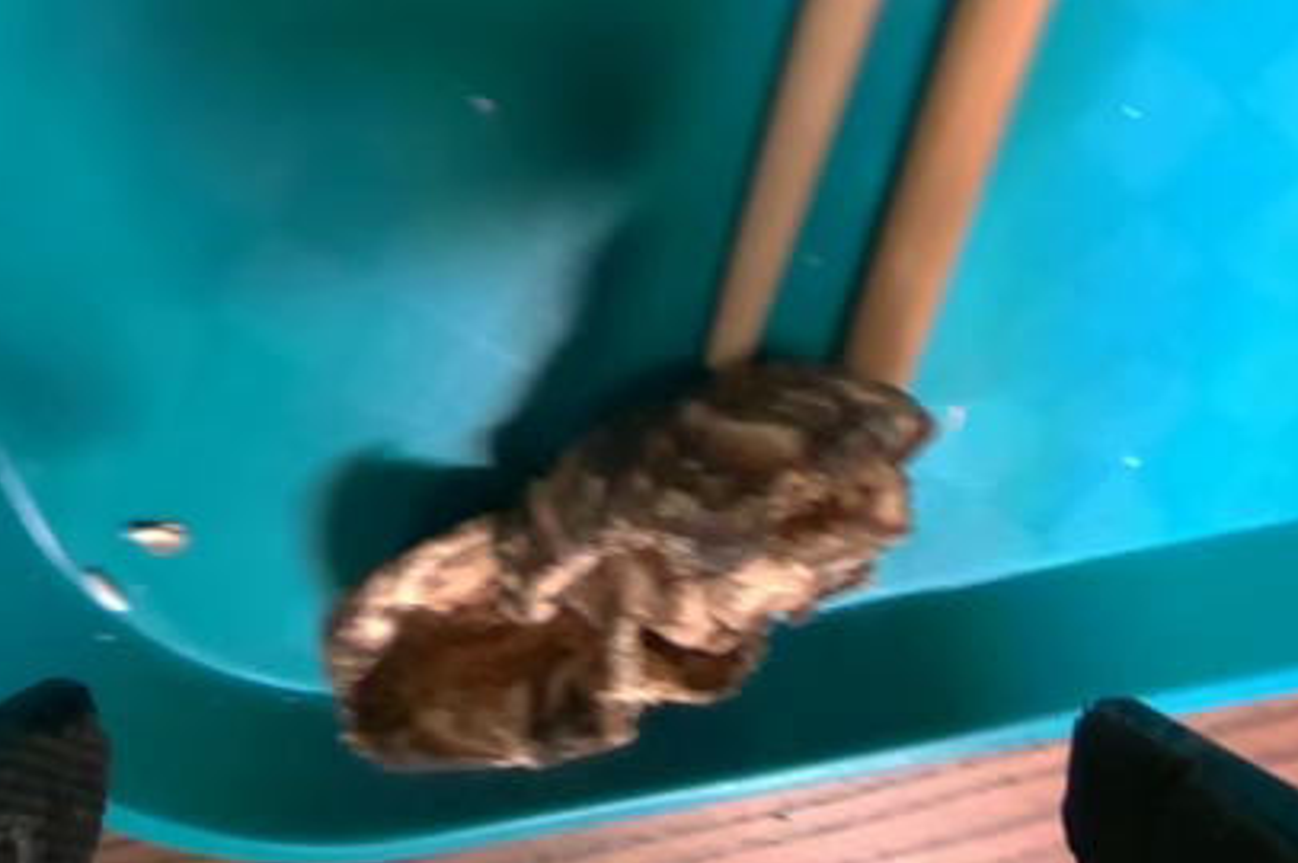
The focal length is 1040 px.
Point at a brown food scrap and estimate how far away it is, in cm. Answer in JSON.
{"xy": [583, 608], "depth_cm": 10.7}
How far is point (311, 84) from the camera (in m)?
0.098
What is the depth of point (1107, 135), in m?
0.105
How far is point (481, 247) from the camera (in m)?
0.107
